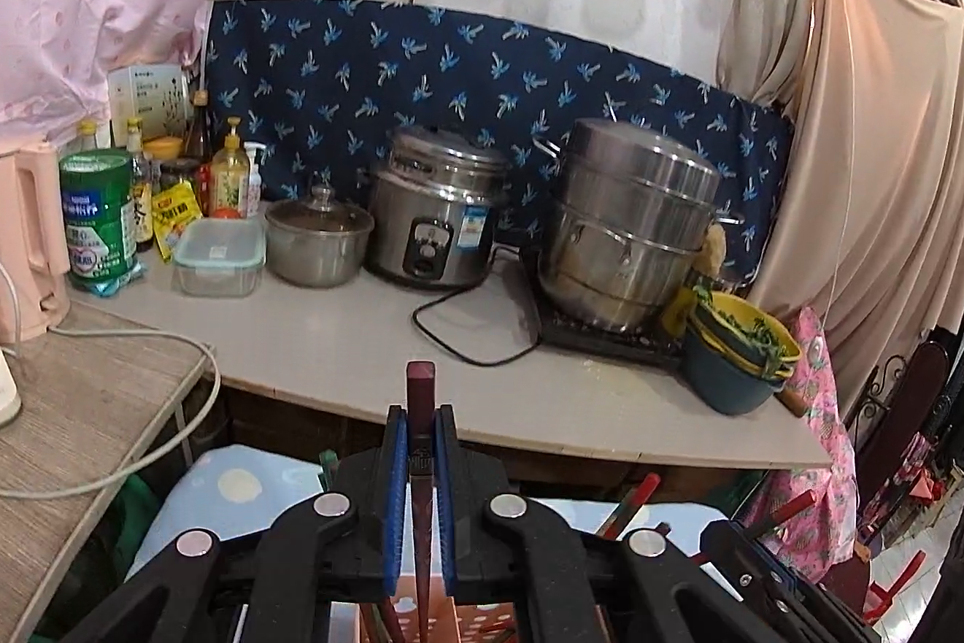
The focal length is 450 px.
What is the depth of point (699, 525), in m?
0.444
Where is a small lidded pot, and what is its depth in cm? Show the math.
Position in the image: (316, 239)
Edges: (266, 222), (365, 251)
Span in pixels = √((365 - 266)² + (251 - 222)²) = 103 px
Actual span ≈ 17.1 cm
Depth = focal length · actual span / span in pixels = 450 · 17.1 / 103 = 74.7 cm
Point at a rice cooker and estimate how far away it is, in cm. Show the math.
Position in the image: (436, 213)
Edges: (370, 191), (492, 228)
Span in pixels = √((492 - 370)² + (228 - 191)²) = 127 px
Actual span ≈ 22.2 cm
Depth = focal length · actual span / span in pixels = 450 · 22.2 / 127 = 78.7 cm
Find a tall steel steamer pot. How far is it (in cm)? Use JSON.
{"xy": [630, 221], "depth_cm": 61.0}
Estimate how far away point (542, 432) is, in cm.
53.2
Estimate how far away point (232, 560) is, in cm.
6.8
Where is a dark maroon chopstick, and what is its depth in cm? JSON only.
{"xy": [420, 411], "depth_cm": 12.3}
